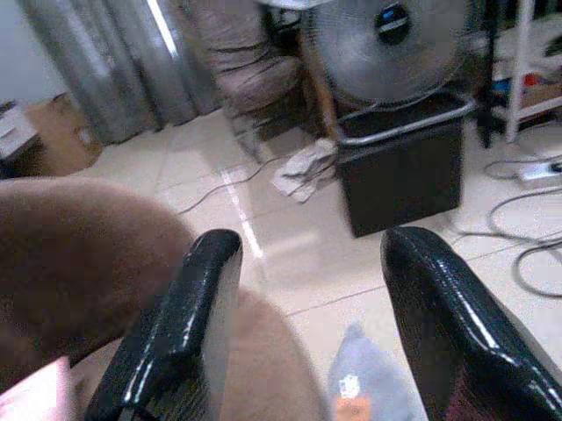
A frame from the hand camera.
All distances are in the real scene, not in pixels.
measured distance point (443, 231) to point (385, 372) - 28.6 inches
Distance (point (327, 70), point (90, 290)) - 30.7 inches
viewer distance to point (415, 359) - 3.2 inches
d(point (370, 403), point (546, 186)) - 40.5 inches
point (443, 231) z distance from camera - 42.9 inches
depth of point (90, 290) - 23.2 inches
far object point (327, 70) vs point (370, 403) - point (327, 70)
